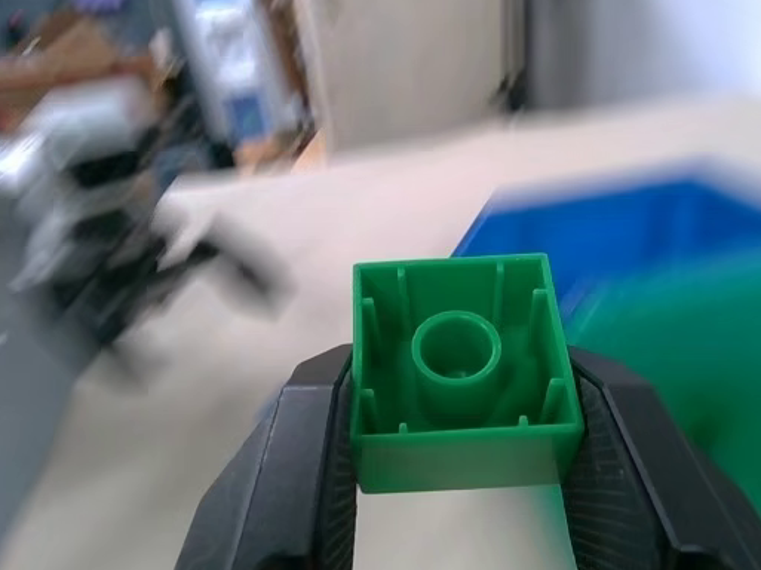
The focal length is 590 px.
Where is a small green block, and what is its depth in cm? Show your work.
Position in the image: (460, 394)
Edge pixels: (459, 259), (470, 488)
Apparent span = √((470 - 459)² + (488 - 259)²) = 229 px
Real span ≈ 3.6 cm
Depth = focal length · real span / apparent span = 590 · 3.6 / 229 = 9.3 cm
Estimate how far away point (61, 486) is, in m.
0.280
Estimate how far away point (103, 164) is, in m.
0.286
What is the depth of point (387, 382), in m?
0.096
